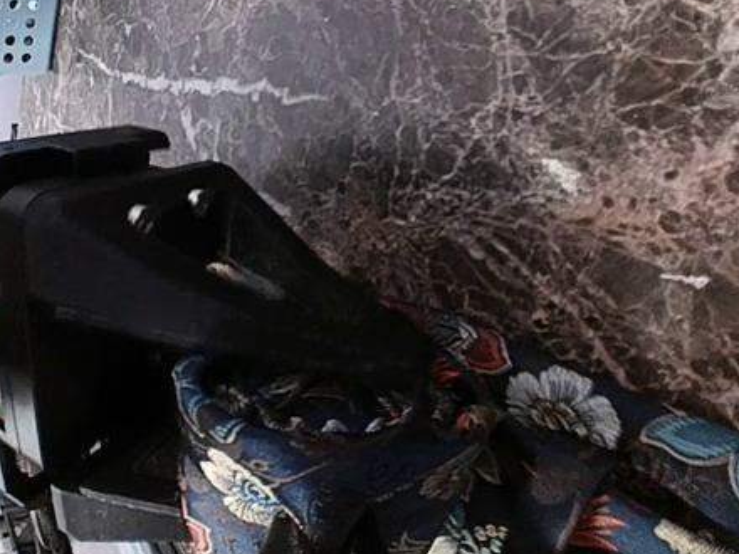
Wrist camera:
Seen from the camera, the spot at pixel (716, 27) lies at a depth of 2.9 in.
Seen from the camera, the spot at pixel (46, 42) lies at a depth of 15.3 in.
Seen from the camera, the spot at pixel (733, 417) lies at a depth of 3.1 in.
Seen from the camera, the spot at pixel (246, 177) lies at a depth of 7.1 in.
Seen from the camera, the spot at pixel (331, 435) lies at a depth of 3.8 in.
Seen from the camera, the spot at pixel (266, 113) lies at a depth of 6.6 in.
